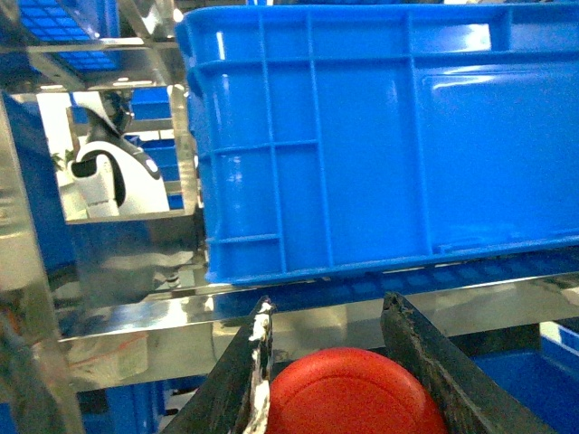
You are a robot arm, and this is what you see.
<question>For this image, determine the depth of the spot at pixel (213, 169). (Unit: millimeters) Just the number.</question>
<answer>214</answer>
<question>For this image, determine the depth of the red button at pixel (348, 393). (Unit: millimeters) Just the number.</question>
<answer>70</answer>
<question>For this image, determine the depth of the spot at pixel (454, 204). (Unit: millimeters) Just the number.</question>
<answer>235</answer>
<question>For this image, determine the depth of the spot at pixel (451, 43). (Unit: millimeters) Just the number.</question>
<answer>226</answer>
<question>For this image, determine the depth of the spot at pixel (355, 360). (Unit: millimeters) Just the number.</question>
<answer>73</answer>
